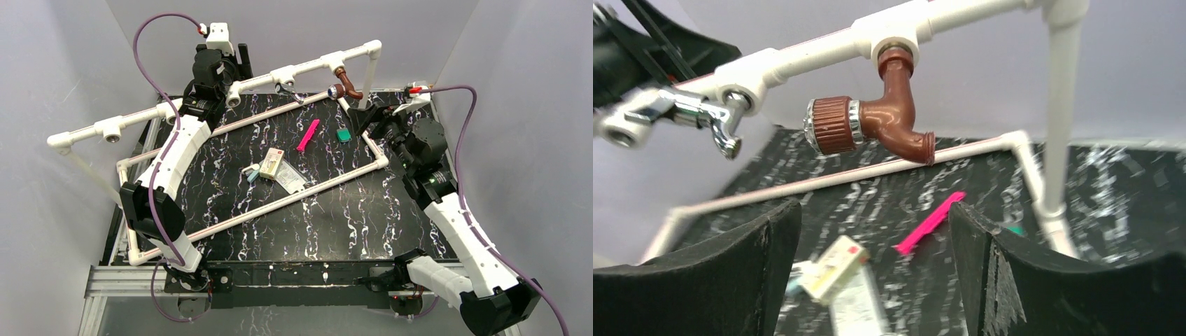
If I'm looking through this camera, how far away is the reddish-brown faucet at (893, 130) (mm)?
Answer: approximately 183 millimeters
I want to know how far the pink strip at (929, 224) is from the camera. Use mm.
Answer: approximately 543 millimeters
camera to the silver faucet at (698, 112) distance pls
Use mm.
Answer: approximately 250 millimeters
So which is further, the spot at pixel (758, 69) or the spot at pixel (832, 101)?
Answer: the spot at pixel (758, 69)
The spot at pixel (705, 308) and the spot at pixel (1084, 49): how much farther off is the second one (mm)?
Answer: approximately 406 millimeters
Along the viewing direction, how far away is the spot at pixel (1015, 208) (mm)?
Answer: approximately 530 millimeters
I'm trying to tell which is farther from the camera, the spot at pixel (1109, 33) or the spot at pixel (761, 247).
Answer: the spot at pixel (1109, 33)
